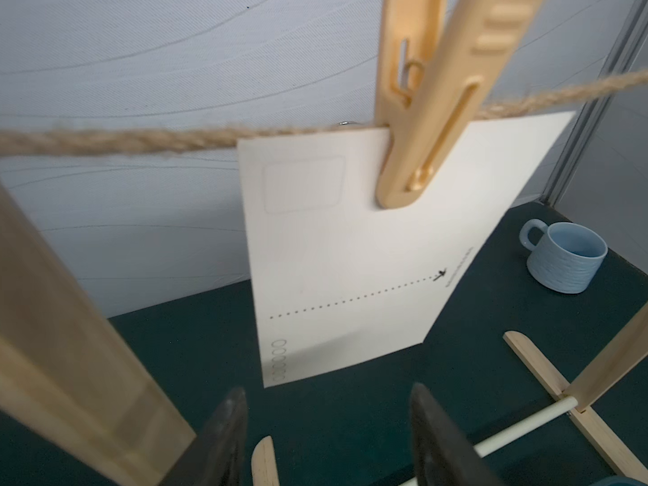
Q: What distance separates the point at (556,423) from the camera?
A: 40.8 centimetres
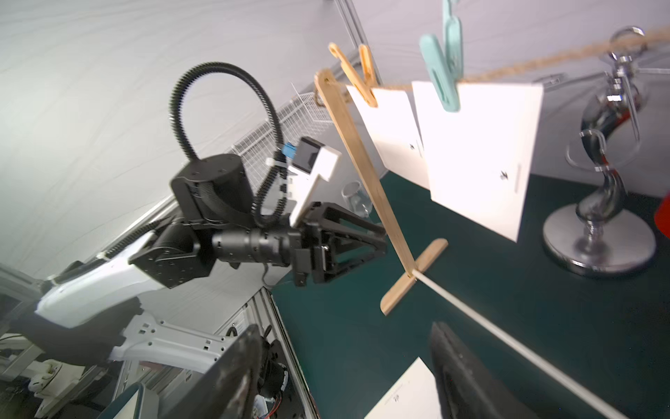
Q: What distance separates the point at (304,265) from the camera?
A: 27.0 centimetres
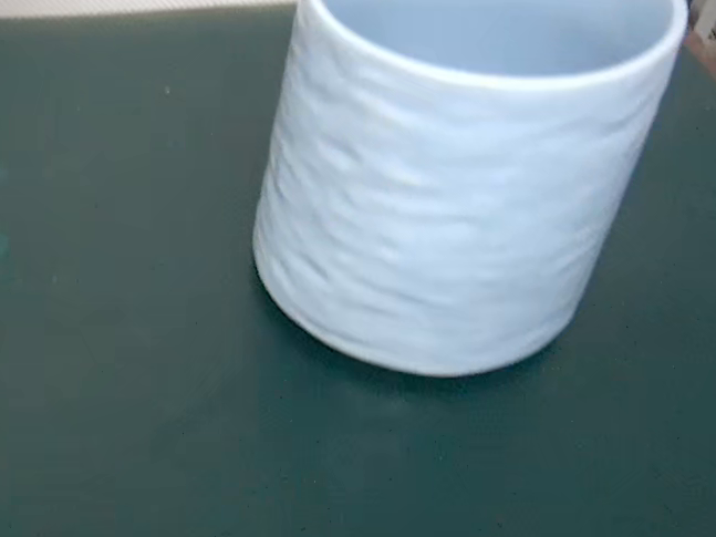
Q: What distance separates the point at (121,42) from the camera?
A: 39.2 centimetres
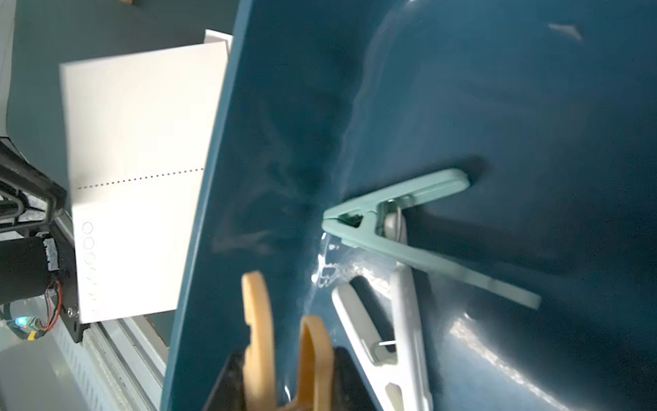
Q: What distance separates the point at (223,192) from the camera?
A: 12.7 centimetres
